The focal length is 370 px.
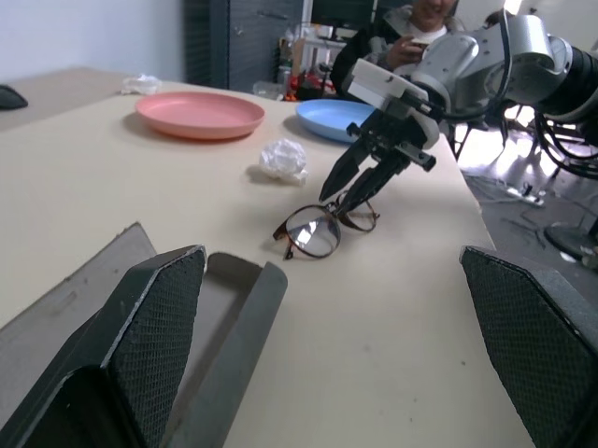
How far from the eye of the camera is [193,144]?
1.611ft

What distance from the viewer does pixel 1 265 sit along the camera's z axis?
247mm

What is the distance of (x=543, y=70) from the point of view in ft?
1.02

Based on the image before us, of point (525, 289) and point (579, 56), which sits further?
point (579, 56)

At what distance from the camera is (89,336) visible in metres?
0.06

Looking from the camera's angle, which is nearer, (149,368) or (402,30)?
(149,368)

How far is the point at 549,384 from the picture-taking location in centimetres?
6.6

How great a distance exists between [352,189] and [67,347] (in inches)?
11.44

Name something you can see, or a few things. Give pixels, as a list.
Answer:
- glasses (322, 228)
- case (234, 308)

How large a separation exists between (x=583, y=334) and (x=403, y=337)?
0.19 m

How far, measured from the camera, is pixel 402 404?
0.661ft

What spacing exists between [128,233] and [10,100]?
45.6 cm

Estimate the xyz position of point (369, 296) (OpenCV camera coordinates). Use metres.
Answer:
(0.052, 0.053, 0.275)

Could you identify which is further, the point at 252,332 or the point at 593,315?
the point at 252,332

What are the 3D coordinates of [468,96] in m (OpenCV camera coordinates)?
(0.152, -0.116, 0.326)

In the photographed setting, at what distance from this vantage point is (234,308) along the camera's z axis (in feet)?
0.80

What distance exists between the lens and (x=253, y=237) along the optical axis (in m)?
0.32

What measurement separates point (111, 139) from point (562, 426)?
522mm
